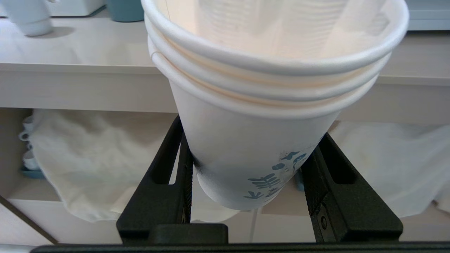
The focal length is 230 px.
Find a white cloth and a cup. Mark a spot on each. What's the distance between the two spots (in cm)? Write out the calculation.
White cloth: pixel (397, 153), depth: about 61.1 cm
Cup: pixel (24, 135), depth: about 78.2 cm
Offset in the image plane: about 115.2 cm
Depth offset = 78.2 - 61.1 = 17.1 cm
Straight-line distance = sqrt(offset in the image plane^2 + depth offset^2) = sqrt(115.2^2 + 17.1^2) = 116.5 cm
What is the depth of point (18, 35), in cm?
49.2
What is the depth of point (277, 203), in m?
0.727
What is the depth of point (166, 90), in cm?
41.4
